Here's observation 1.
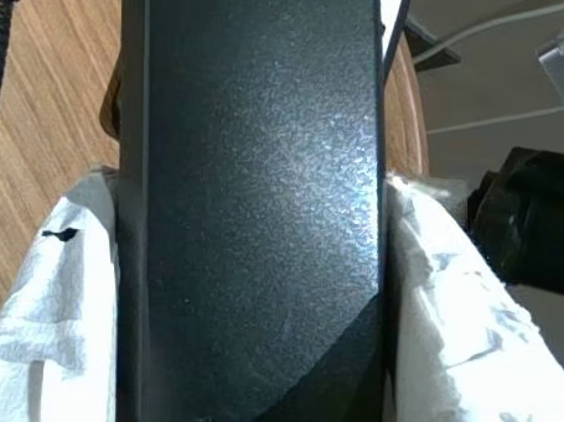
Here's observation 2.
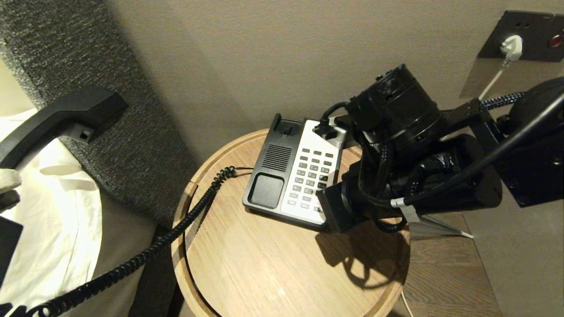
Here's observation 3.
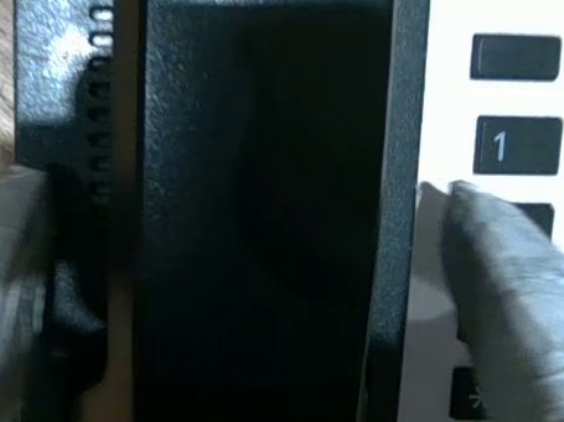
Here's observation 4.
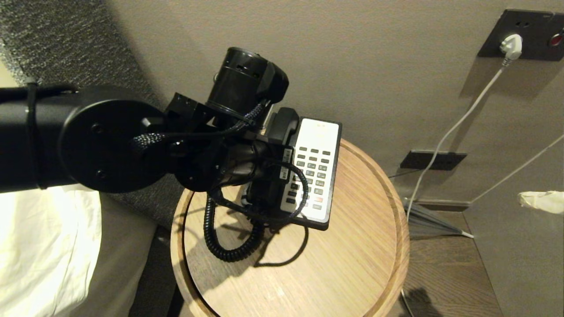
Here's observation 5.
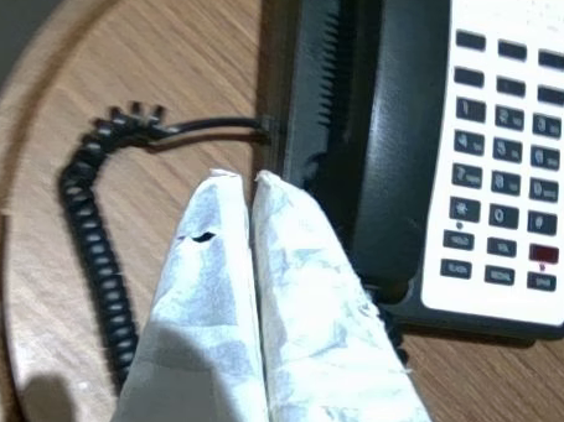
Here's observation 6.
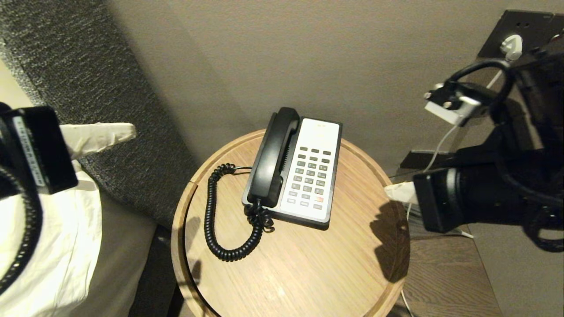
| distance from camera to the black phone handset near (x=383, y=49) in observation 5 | 32.4 centimetres. |
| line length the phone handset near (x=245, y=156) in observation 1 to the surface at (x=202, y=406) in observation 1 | 2.9 centimetres. |
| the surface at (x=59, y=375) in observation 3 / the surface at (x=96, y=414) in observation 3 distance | 1.0 centimetres. |
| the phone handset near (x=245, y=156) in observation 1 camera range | 9.5 centimetres. |
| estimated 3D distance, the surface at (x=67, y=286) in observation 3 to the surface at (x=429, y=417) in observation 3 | 7.9 centimetres. |
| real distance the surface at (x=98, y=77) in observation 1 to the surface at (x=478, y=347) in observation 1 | 35.0 centimetres. |
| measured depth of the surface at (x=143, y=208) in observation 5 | 35.5 centimetres. |
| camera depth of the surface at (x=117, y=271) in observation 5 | 33.0 centimetres. |
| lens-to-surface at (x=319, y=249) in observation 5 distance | 10.5 centimetres. |
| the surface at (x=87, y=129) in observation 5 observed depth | 35.4 centimetres. |
